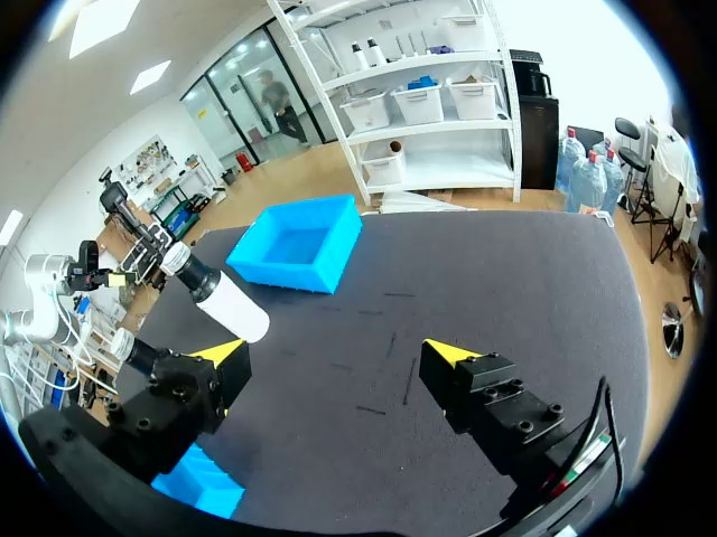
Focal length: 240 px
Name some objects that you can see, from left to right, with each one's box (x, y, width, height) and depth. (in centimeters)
white bottle: [160, 242, 110, 101], 27.9 cm
blue plastic bin: [226, 196, 136, 98], 47.6 cm
white storage bin: [339, 92, 51, 40], 124.2 cm
white metal shelf: [347, 109, 166, 36], 105.6 cm
white storage bin: [363, 141, 44, 45], 149.4 cm
white metal shelf: [367, 152, 147, 42], 153.8 cm
white storage bin: [391, 84, 53, 41], 105.1 cm
white storage bin: [446, 78, 50, 42], 90.0 cm

